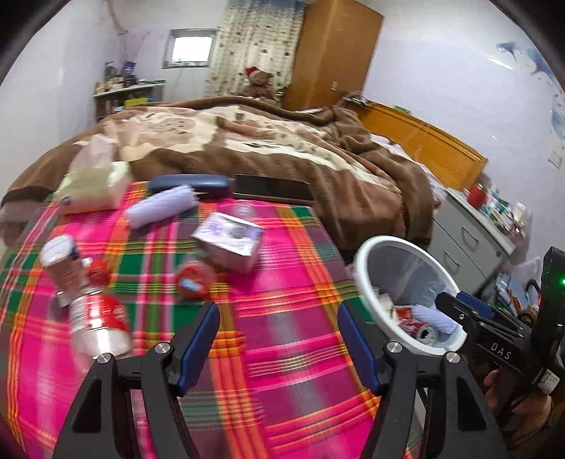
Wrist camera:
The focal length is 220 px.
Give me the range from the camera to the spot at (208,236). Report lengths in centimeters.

23.5 cm

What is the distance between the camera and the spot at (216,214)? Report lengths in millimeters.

260 mm

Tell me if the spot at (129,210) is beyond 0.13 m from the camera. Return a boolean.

True

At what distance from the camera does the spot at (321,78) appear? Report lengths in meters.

1.486 m

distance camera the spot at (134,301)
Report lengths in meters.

0.189 m

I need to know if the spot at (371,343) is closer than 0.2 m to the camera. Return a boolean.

True

